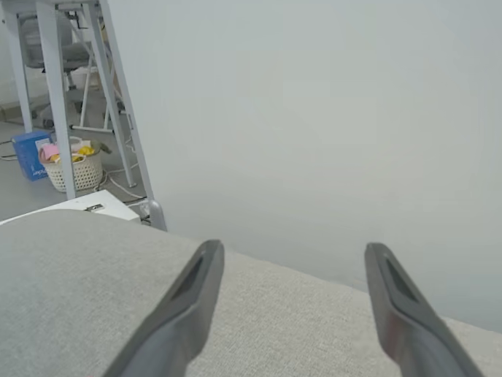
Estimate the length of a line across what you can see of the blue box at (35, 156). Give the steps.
Actual span: about 21.8 cm
Endpoints: (28, 132), (42, 177)
Span in the image = sqrt((42 - 28)^2 + (177 - 132)^2) = 47 px
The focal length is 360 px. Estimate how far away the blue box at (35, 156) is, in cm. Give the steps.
Depth = focal length * actual span / span in the image = 360 * 21.8 / 47 = 167.0 cm
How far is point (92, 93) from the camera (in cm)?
272.1
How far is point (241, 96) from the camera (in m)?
0.618
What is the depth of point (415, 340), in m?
0.075
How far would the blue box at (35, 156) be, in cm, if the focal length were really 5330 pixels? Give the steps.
Depth = focal length * actual span / span in the image = 5330 * 21.8 / 47 = 2472.2 cm
